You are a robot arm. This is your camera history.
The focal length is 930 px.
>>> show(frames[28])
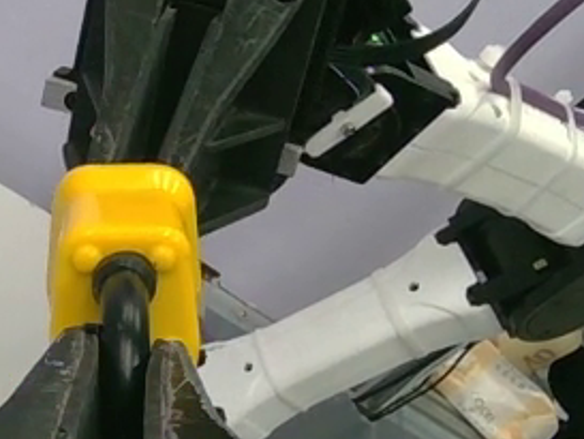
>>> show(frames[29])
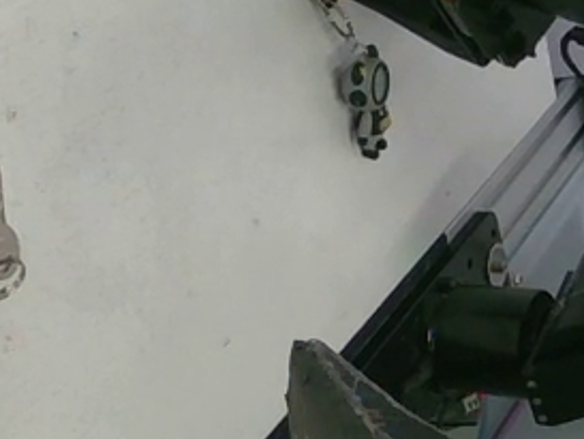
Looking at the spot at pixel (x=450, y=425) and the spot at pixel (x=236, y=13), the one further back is the spot at pixel (x=450, y=425).
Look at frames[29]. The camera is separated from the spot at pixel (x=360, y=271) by fifty-one centimetres.
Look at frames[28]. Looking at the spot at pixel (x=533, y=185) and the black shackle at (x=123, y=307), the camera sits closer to the black shackle at (x=123, y=307).
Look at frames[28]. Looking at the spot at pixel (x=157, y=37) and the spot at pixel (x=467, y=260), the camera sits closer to the spot at pixel (x=157, y=37).
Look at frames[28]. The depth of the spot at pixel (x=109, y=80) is twenty-two centimetres.
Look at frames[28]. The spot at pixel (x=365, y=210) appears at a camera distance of ninety-two centimetres.
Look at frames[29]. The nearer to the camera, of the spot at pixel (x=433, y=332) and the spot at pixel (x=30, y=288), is the spot at pixel (x=30, y=288).
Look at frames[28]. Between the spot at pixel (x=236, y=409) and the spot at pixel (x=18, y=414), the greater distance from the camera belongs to the spot at pixel (x=236, y=409).
